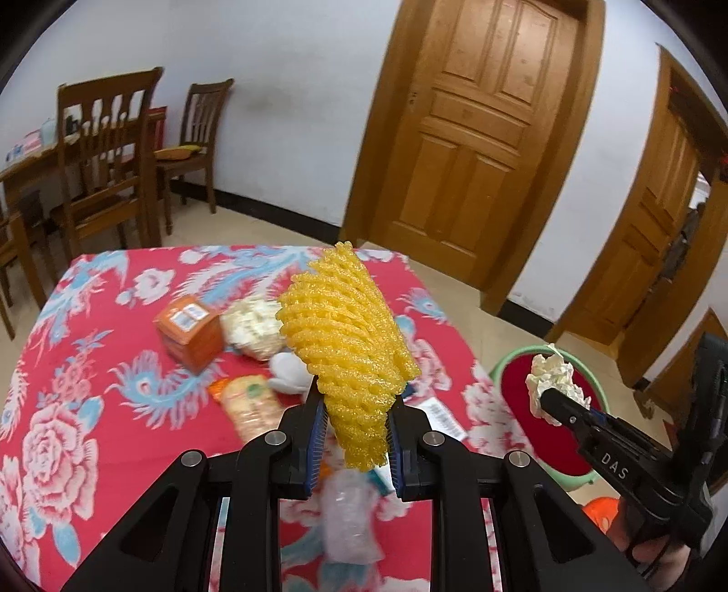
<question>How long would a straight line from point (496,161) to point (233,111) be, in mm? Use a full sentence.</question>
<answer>Taking depth into account, point (496,161) and point (233,111) are 1572 mm apart.</answer>
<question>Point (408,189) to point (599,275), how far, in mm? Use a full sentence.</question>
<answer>The actual distance between point (408,189) and point (599,275) is close to 1168 mm.</answer>
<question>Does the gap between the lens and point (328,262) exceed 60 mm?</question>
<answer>yep</answer>
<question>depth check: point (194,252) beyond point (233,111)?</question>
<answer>nope</answer>
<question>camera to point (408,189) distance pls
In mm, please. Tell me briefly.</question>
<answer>The z-distance from the camera to point (408,189) is 1468 mm.</answer>
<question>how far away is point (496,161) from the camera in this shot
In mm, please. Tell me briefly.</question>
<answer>The z-distance from the camera to point (496,161) is 1191 mm.</answer>
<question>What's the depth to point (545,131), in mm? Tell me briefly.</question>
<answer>Point (545,131) appears at a camera distance of 981 mm.</answer>
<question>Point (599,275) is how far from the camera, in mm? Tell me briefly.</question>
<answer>The scene depth at point (599,275) is 1060 mm.</answer>
